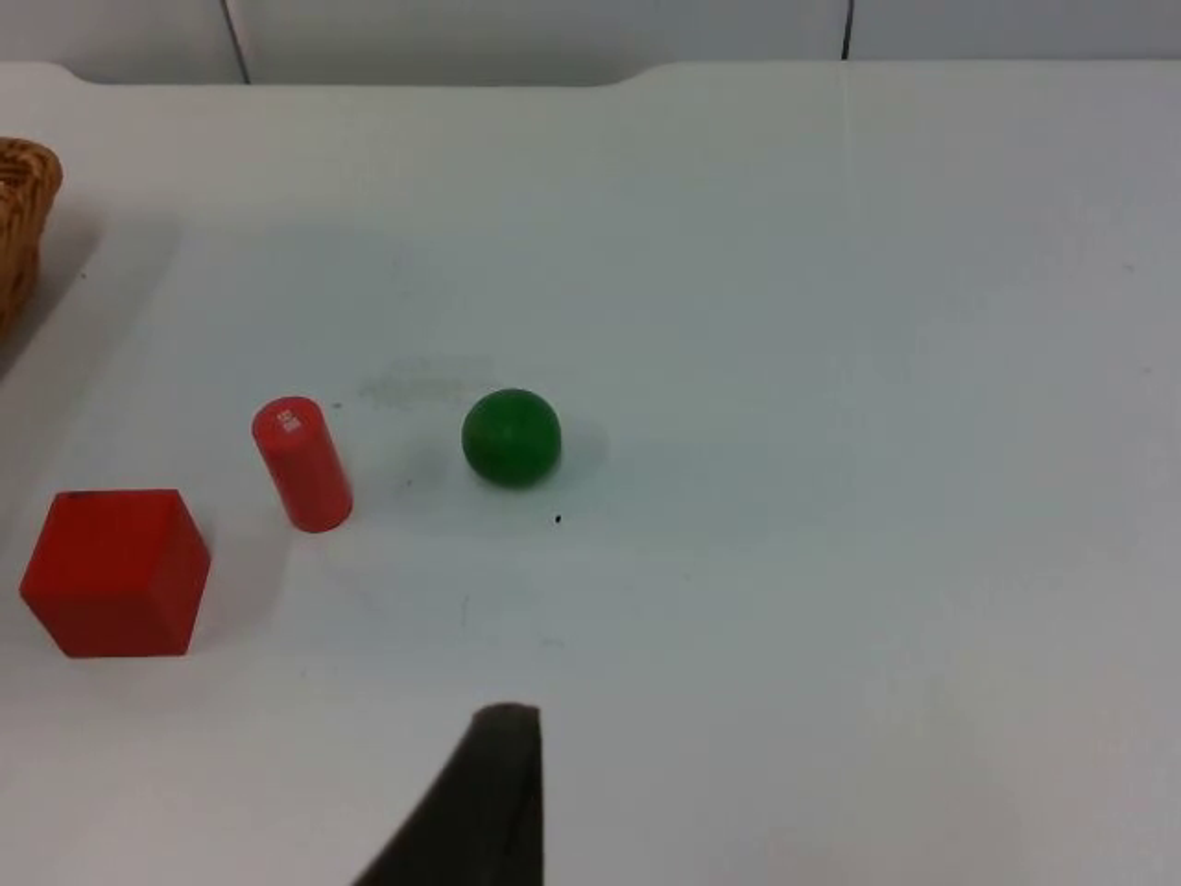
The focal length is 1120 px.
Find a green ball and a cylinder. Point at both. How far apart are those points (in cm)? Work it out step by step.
Green ball: pixel (510, 429), depth ≈ 48.6 cm
Cylinder: pixel (292, 438), depth ≈ 45.3 cm
Gap in the image plane ≈ 8.5 cm
Depth gap = 48.6 - 45.3 = 3.3 cm
Total distance = √(gap in the image plane² + depth gap²) = √(8.5² + 3.3²) = 9.1 cm
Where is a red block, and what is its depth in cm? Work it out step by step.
Position in the image: (113, 586)
Edges: (115, 491), (115, 656)
Span in pixels = 656 - 491 = 165 px
True span ≈ 6.6 cm
Distance = focal length × true span / span in pixels = 1120 × 6.6 / 165 = 44.8 cm
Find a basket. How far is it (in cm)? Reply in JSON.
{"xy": [30, 170], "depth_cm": 57.3}
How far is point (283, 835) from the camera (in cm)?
40.7
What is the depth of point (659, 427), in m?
0.530
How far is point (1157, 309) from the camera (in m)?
0.570
